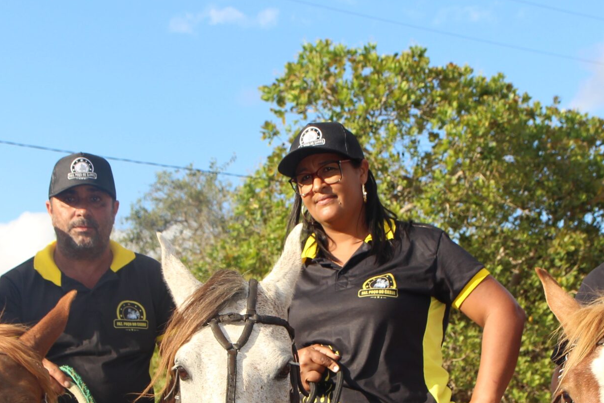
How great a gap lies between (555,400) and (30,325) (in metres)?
2.59

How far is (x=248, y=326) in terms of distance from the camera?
290cm

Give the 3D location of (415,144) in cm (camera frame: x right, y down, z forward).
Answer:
(151, -75, 1167)

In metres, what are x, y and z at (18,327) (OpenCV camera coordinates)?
(-1.11, 0.50, 3.42)

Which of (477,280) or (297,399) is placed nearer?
(297,399)

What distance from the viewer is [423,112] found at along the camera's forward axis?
11843mm

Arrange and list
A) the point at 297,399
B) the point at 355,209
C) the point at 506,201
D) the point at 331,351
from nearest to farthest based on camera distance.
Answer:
the point at 297,399 < the point at 331,351 < the point at 355,209 < the point at 506,201

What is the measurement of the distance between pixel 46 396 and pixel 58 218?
164 centimetres

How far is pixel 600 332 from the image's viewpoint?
3.12 metres

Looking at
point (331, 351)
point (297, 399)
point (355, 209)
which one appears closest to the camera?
point (297, 399)

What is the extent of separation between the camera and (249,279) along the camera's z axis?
3.08m

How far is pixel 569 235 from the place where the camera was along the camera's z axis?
11.3 m

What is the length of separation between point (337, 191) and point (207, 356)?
4.98 ft

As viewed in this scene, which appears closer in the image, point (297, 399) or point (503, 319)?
point (297, 399)

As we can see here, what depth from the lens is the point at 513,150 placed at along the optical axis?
1175 cm

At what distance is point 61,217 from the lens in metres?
4.65

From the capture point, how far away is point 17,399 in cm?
301

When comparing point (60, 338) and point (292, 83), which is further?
point (292, 83)

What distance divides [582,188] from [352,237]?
8.67m

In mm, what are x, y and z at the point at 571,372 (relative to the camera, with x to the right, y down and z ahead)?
(978, 620, 3119)

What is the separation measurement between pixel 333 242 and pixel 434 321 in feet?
2.10

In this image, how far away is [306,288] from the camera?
425 centimetres

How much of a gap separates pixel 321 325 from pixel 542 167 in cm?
868
